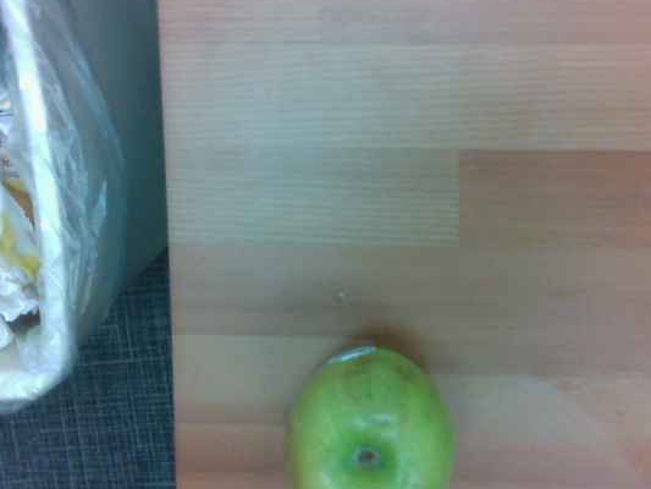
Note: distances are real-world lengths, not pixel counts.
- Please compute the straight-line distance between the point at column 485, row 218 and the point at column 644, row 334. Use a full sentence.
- As the crow flies, the point at column 485, row 218 to the point at column 644, row 334 is 3.3 in.
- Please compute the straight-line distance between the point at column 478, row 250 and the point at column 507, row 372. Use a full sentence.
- As the crow flies, the point at column 478, row 250 to the point at column 507, row 372 is 2.2 in.
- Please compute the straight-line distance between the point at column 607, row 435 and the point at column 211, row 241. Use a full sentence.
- As the crow flies, the point at column 607, row 435 to the point at column 211, row 241 is 7.6 in.
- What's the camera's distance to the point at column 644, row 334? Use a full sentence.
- From the viewpoint of this photo, the point at column 644, row 334 is 12.4 in away.
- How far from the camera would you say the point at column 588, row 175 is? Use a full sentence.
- The point at column 588, row 175 appears at a camera distance of 12.0 in.
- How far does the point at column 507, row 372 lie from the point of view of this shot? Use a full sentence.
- Measured from the camera, the point at column 507, row 372 is 12.7 in away.
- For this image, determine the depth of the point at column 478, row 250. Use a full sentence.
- The z-distance from the camera to the point at column 478, row 250 is 12.4 in.
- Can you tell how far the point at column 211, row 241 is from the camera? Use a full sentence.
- The distance from the camera to the point at column 211, row 241 is 12.9 in.
